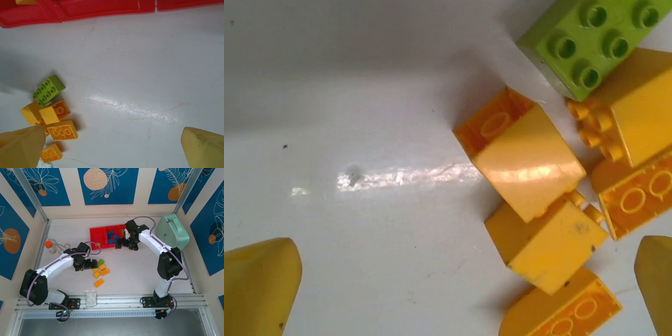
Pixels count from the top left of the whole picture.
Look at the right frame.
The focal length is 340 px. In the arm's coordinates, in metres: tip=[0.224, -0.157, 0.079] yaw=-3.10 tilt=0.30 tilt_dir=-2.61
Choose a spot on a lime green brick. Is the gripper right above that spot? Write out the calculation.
Lime green brick: at (607, 13)
Where the gripper would land: (428, 166)
Error right in the image ≈ 0.065 m
Error up in the image ≈ 0.063 m
Image right, in the arm's axes = (cos(yaw), sin(yaw)) = (cos(-3.10), sin(-3.10)) = (-0.999, -0.042)
Image up, in the arm's axes = (-sin(yaw), cos(yaw)) = (0.042, -0.999)
Move = error right × image right + error up × image up = 0.065 × (-0.999, -0.042) + 0.063 × (0.042, -0.999) = (-0.062, -0.066) m
Target = tip + move = (0.224, -0.157) + (-0.062, -0.066) = (0.162, -0.223) m
Distance to move = √((-0.062)² + (-0.066)²) = 0.091 m
Lined up (within 0.02 m)? 0.091 ≥ 0.02, so no
